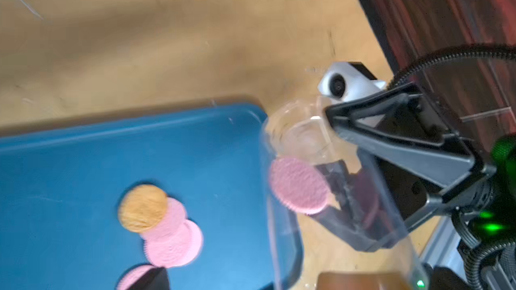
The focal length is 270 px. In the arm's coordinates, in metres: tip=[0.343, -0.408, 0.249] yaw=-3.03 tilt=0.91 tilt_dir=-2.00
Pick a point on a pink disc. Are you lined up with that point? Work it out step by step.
Pink disc: pixel (167, 227)
Where the gripper would land, going straight down: (172, 235)
Error right in the picture ≈ -0.005 m
Error up in the picture ≈ 0.008 m
Picture right, in the arm's axes = (cos(yaw), sin(yaw)) = (cos(-3.03), sin(-3.03)) = (-0.994, -0.111)
Picture up, in the arm's axes = (-sin(yaw), cos(yaw)) = (0.111, -0.994)
Move = error right · picture right + error up · picture up = -0.005 · (-0.994, -0.111) + 0.008 · (0.111, -0.994) = (0.006, -0.007) m
Target = tip + move = (0.343, -0.408) + (0.006, -0.007) = (0.349, -0.415) m
Distance to move = √(0.006² + (-0.007)²) = 0.009 m
Lined up (within 0.02 m)? 0.009 < 0.02, so yes
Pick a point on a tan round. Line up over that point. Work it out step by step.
Tan round: pixel (143, 203)
Where the gripper would land, going straight down: (172, 235)
Error right in the picture ≈ -0.030 m
Error up in the picture ≈ 0.029 m
Picture right, in the arm's axes = (cos(yaw), sin(yaw)) = (cos(-3.03), sin(-3.03)) = (-0.994, -0.111)
Picture up, in the arm's axes = (-sin(yaw), cos(yaw)) = (0.111, -0.994)
Move = error right · picture right + error up · picture up = -0.030 · (-0.994, -0.111) + 0.029 · (0.111, -0.994) = (0.033, -0.025) m
Target = tip + move = (0.343, -0.408) + (0.033, -0.025) = (0.376, -0.433) m
Distance to move = √(0.033² + (-0.025)²) = 0.041 m
Lined up to begin with (within 0.02 m)? 0.041 ≥ 0.02, so no
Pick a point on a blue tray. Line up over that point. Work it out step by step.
Blue tray: pixel (20, 249)
Where the gripper would land, going straight down: (172, 235)
Error right in the picture ≈ -0.114 m
Error up in the picture ≈ -0.005 m
Picture right, in the arm's axes = (cos(yaw), sin(yaw)) = (cos(-3.03), sin(-3.03)) = (-0.994, -0.111)
Picture up, in the arm's axes = (-sin(yaw), cos(yaw)) = (0.111, -0.994)
Move = error right · picture right + error up · picture up = -0.114 · (-0.994, -0.111) + (-0.005) · (0.111, -0.994) = (0.113, 0.018) m
Target = tip + move = (0.343, -0.408) + (0.113, 0.018) = (0.456, -0.390) m
Distance to move = √(0.113² + 0.018²) = 0.114 m
Lined up to begin with (within 0.02 m)? 0.114 ≥ 0.02, so no
